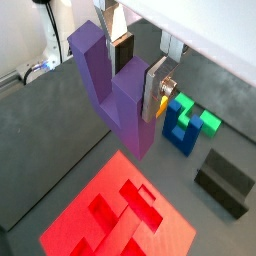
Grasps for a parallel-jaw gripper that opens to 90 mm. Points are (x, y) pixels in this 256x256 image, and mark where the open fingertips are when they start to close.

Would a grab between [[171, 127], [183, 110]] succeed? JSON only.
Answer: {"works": true}

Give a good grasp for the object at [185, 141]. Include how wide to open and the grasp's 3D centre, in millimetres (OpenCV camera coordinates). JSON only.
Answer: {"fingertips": [[161, 115], [181, 120]], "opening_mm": 60, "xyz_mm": [140, -25, 469]}

